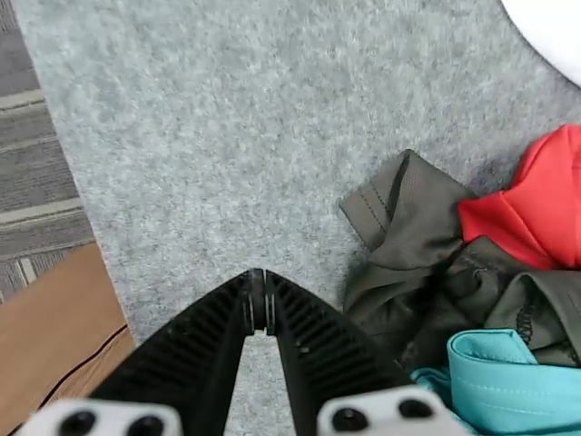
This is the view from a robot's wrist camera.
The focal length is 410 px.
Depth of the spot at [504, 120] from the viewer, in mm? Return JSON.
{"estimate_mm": 189}
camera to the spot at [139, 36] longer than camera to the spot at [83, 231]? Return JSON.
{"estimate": false}
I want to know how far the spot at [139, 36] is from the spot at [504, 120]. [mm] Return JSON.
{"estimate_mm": 168}
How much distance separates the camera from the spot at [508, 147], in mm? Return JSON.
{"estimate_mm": 192}
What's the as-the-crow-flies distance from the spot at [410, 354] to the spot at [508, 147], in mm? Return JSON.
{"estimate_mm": 110}
